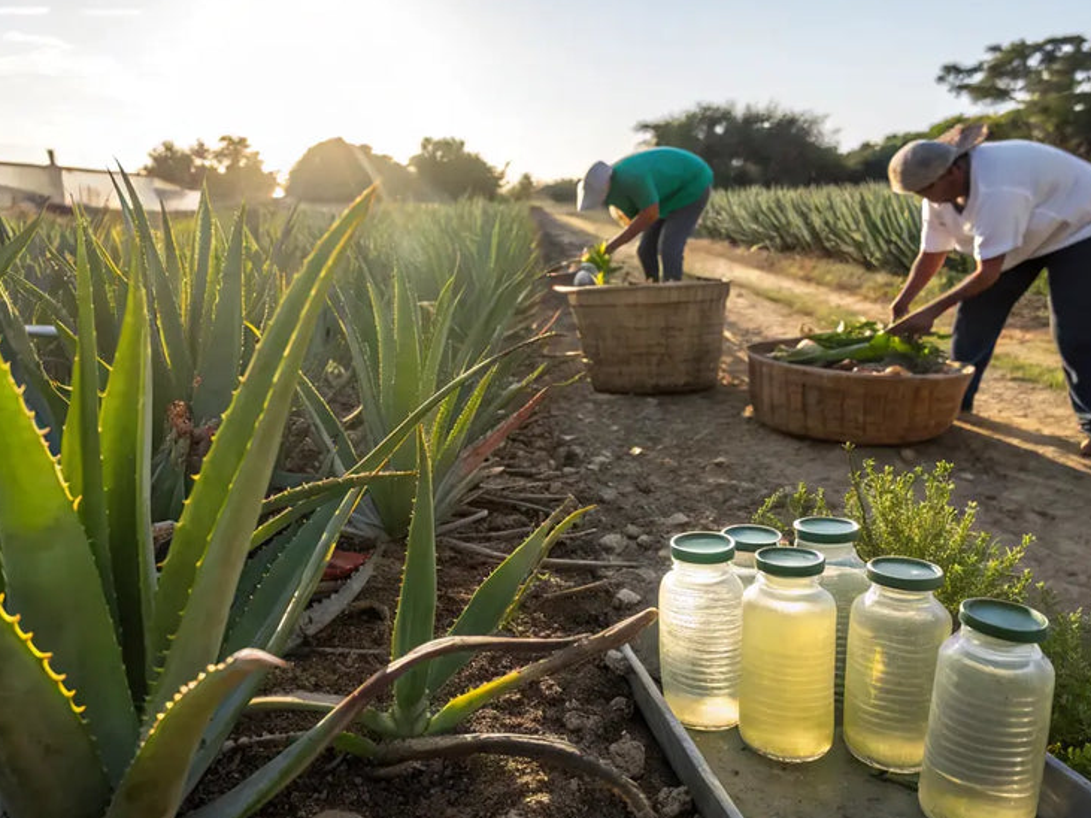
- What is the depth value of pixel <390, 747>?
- 1.464 meters
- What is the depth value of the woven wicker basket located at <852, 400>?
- 3.175 meters
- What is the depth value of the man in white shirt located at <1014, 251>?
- 3.455 meters
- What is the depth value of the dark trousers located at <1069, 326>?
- 3.392 meters
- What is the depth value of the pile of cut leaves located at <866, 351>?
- 3.390 meters
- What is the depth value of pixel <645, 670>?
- 1.790 meters
